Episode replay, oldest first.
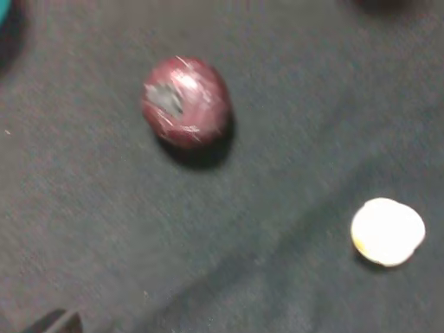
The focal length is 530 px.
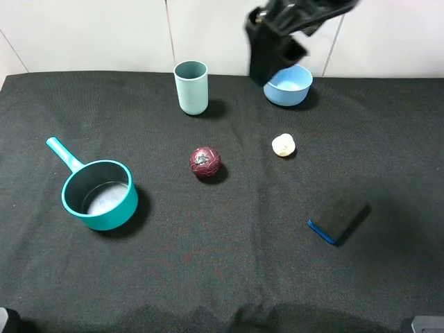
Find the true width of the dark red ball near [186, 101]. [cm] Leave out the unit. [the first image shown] 5.8
